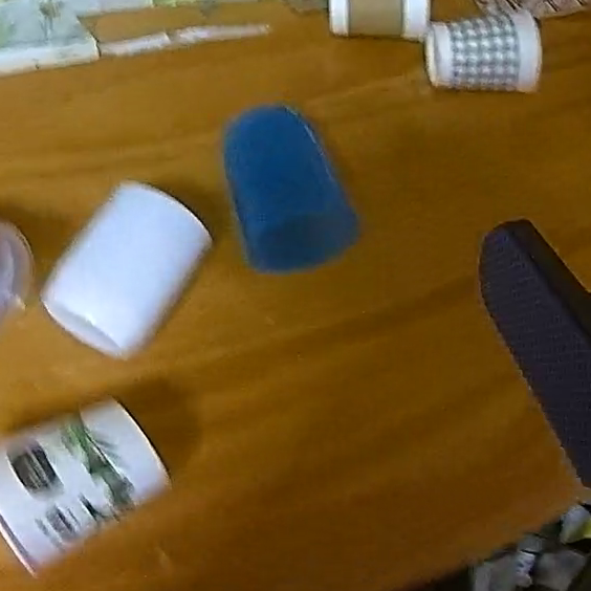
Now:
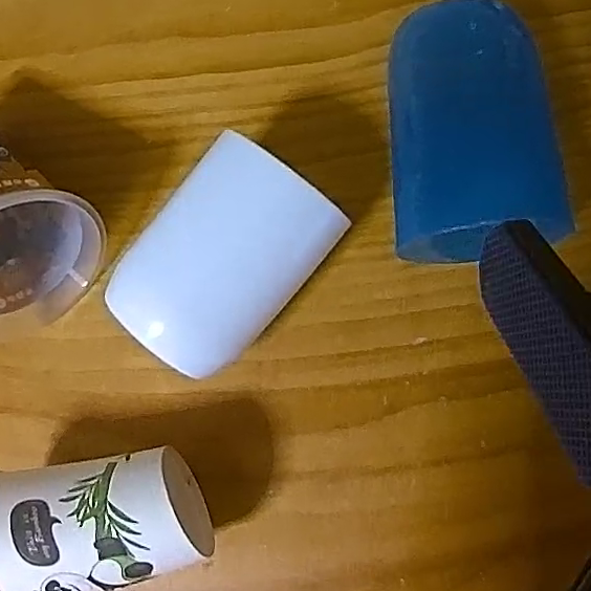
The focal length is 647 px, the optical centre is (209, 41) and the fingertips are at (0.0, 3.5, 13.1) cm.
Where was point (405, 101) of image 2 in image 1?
[240, 168]
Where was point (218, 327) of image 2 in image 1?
[138, 311]
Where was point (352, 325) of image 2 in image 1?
[222, 316]
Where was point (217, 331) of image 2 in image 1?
[138, 309]
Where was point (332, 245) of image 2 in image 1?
[204, 257]
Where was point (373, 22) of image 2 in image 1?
[200, 137]
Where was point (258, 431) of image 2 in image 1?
[170, 396]
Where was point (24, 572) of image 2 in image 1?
[29, 503]
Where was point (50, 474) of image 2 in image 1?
[29, 429]
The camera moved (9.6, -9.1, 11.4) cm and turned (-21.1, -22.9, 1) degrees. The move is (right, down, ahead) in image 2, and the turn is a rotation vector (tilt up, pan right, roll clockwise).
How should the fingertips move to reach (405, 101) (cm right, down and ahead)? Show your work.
Match in image 1: (240, 168)
Lens distortion: small
Without the rotation = (240, 168) rotated by (21.1, 22.9, -1) degrees = (522, -79)
Parallax in y = -79 - 101 = -180 px
Pixels from centre = -79 - 41 = -120 px
Depth = (focal length · move down - pixels from centre · move ahead) / parallax = (647 · (-9.1) - (-120) · 11.4) / (-180) = (-5887.7 - (-1368)) / (-180) = -4519.7 / (-180) = 25.1 cm
Right of the camera ≈ 7.9 cm
Down from the camera ≈ 2.4 cm
From the fingertips = (right, down, depth) - fingertips = (7.9, 2.4, 25.1) - (0.0, 3.5, 13.1) = (7.9, -1.1, 12.0) cm
Between the fingers? no
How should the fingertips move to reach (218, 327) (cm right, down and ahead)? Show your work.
Match in image 1: (138, 311)
Lens distortion: significant, but it mostly cancels in the depth
Without the rotation = (138, 311) rotated by (21.1, 22.9, -1) degrees = (403, 59)
Parallax in y = 59 - 327 = -268 px
Pixels from centre = 59 - 41 = 18 px
Depth = (focal length · move down - pixels from centre · move ahead) / parallax = (647 · (-9.1) - 18 · 11.4) / (-268) = (-5887.7 - 205.2) / (-268) = -6092.9 / (-268) = 22.7 cm
Right of the camera ≈ 0.3 cm
Down from the camera ≈ 10.8 cm
From the fingertips = (right, down, depth) - fingertips = (0.3, 10.8, 22.7) - (0.0, 3.5, 13.1) = (0.3, 7.3, 9.6) cm
Between the fingers? no
